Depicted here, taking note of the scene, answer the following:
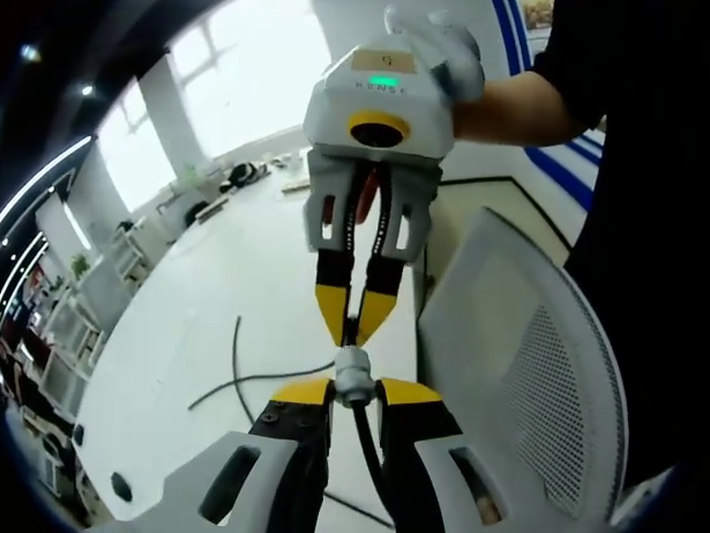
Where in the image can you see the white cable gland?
(352, 375)

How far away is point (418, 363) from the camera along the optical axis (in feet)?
1.250

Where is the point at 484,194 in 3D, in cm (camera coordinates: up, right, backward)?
(68.4, 123.1, -203.3)

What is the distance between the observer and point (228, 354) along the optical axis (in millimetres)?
447

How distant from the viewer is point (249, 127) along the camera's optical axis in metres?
1.959

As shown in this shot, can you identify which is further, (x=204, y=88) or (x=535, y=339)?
(x=204, y=88)

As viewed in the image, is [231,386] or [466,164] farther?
[466,164]

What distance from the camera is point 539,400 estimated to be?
13.8cm

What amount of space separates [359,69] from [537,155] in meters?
2.171

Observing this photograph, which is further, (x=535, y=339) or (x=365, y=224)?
(x=365, y=224)

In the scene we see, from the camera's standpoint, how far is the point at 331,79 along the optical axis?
0.234 feet

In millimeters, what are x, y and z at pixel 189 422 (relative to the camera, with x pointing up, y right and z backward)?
(-310, -329, -329)

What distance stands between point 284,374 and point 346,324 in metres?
0.298

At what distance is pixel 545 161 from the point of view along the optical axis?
1.334 metres

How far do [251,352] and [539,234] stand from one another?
2005 mm

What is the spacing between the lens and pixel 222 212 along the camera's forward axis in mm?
1150

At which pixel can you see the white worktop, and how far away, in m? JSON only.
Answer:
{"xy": [213, 290], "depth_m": 0.632}

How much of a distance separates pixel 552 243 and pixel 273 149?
256.2cm

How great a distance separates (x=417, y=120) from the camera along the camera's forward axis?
0.083 m
